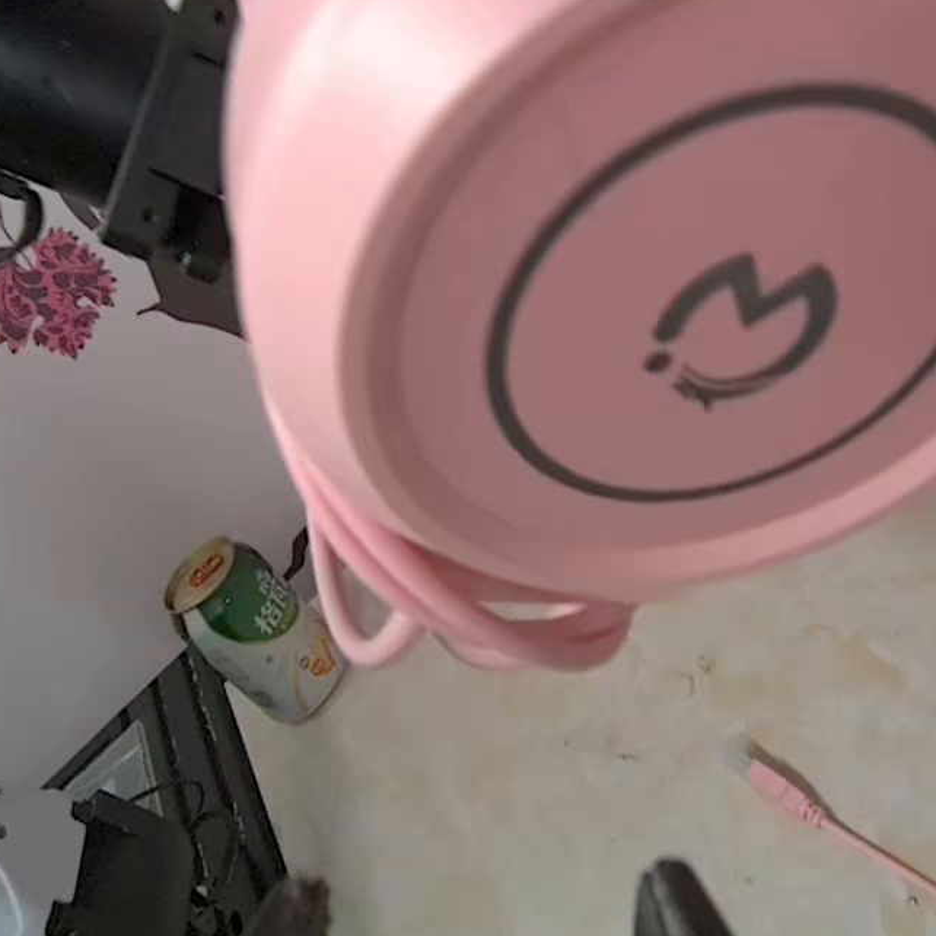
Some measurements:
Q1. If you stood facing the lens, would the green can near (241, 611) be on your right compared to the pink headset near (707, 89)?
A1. Yes

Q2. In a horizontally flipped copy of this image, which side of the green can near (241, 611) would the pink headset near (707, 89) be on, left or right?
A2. Left

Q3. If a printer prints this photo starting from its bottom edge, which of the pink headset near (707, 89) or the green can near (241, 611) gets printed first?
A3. The green can

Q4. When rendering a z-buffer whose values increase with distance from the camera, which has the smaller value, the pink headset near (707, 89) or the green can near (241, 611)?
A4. The pink headset

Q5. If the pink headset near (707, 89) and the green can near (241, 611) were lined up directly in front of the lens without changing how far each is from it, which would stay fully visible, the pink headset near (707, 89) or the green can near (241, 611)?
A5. The pink headset

